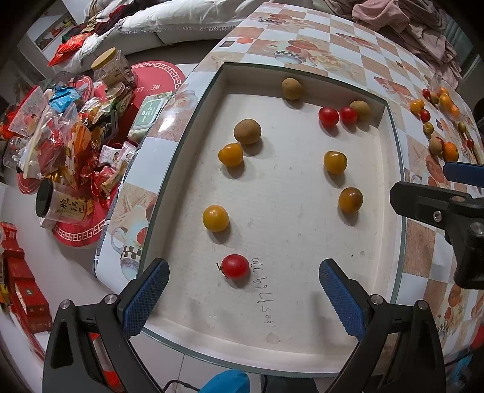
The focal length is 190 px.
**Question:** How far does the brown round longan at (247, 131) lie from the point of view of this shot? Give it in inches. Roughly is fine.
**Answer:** The camera is 6 inches from the brown round longan at (247, 131).

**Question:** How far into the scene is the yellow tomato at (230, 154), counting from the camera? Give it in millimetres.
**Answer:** The yellow tomato at (230, 154) sits about 156 millimetres away.

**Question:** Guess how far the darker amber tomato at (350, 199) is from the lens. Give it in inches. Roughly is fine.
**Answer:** About 5 inches from the camera.

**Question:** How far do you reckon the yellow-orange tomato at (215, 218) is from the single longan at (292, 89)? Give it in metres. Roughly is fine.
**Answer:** They're about 0.16 metres apart.

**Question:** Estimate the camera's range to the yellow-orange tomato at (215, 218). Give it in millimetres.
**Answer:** Maybe 142 millimetres.

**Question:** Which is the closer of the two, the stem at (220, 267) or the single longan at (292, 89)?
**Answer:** the stem

